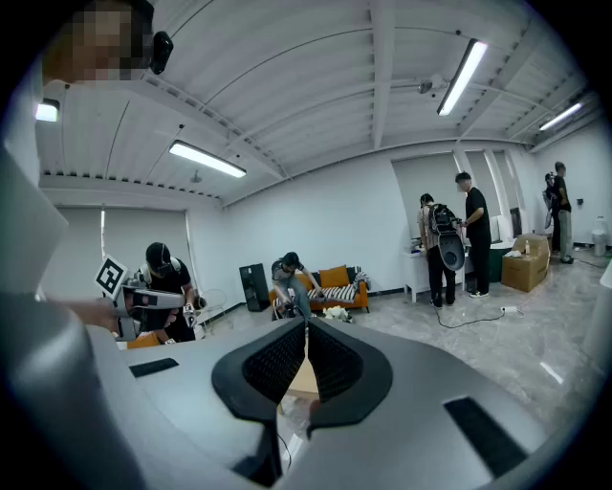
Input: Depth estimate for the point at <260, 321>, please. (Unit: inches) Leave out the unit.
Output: 99.5
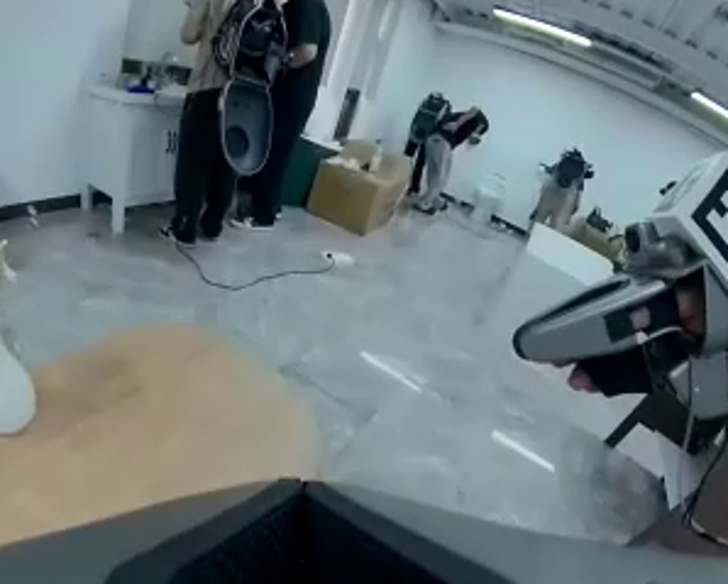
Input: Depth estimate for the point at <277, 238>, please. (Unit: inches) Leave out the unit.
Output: 97.3
